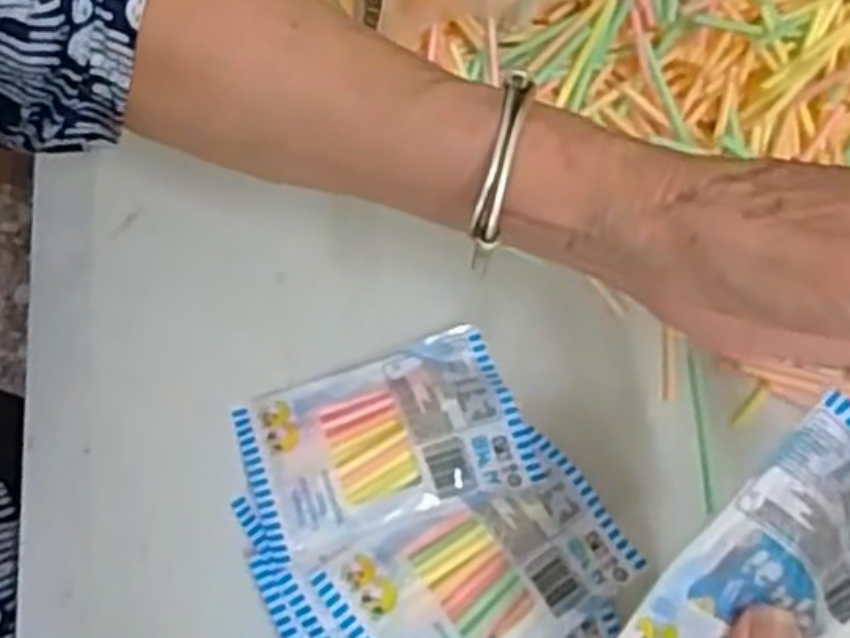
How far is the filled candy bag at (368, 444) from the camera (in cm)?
40.0
